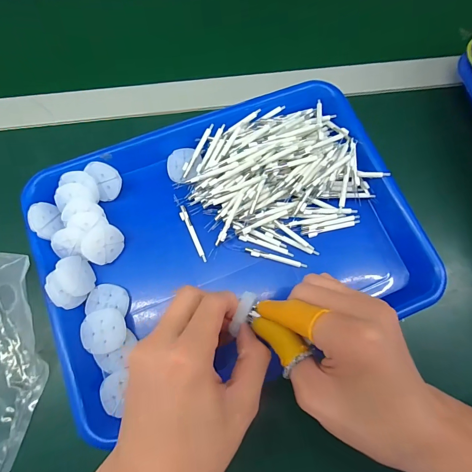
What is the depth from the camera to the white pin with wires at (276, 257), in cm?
29.5
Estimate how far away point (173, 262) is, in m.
0.273
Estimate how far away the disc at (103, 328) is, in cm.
26.6
